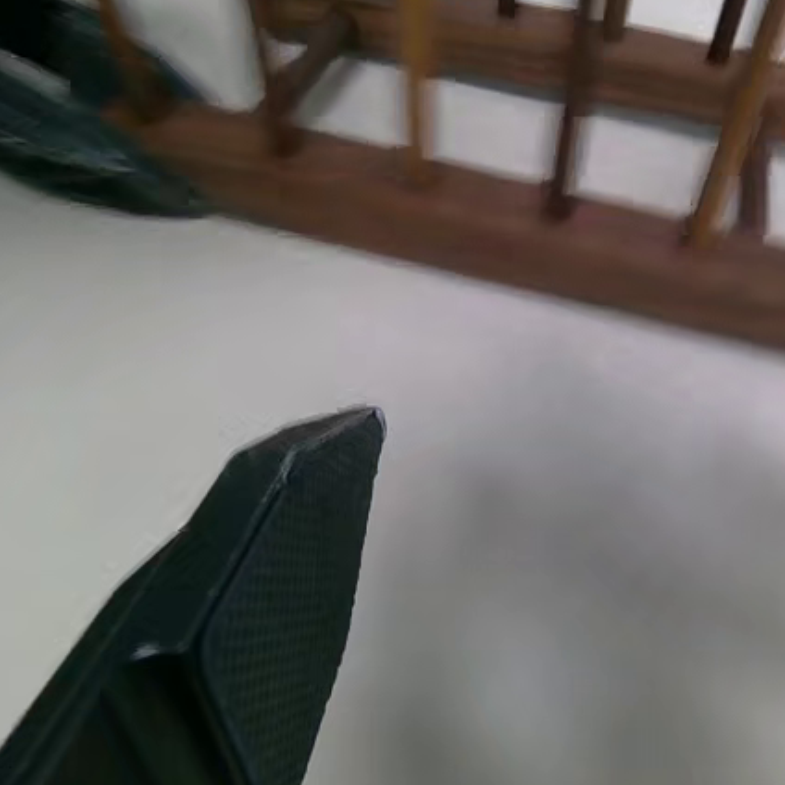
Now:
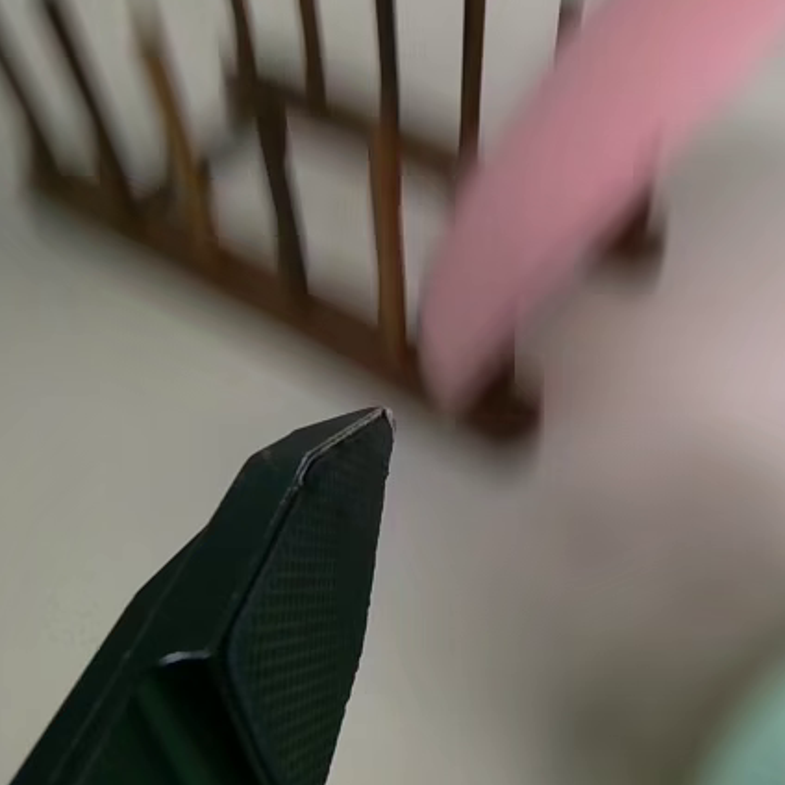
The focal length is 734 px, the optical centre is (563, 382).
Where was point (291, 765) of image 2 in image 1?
on the gripper
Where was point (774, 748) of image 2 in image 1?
out of view
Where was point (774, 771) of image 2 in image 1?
out of view
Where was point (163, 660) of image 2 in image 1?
on the gripper
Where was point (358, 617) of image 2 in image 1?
on the gripper
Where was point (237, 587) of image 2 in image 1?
on the gripper
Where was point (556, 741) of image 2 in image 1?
out of view
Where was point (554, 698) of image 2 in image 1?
out of view
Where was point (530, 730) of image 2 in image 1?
out of view
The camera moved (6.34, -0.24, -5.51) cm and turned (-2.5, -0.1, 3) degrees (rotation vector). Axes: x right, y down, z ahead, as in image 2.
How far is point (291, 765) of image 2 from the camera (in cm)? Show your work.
Match in image 1: it moves with the camera, so can't triangulate
Depth ≈ 6.7 cm
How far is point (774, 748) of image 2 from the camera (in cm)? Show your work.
Match in image 1: out of view, so can't triangulate
Depth ≈ 18.2 cm
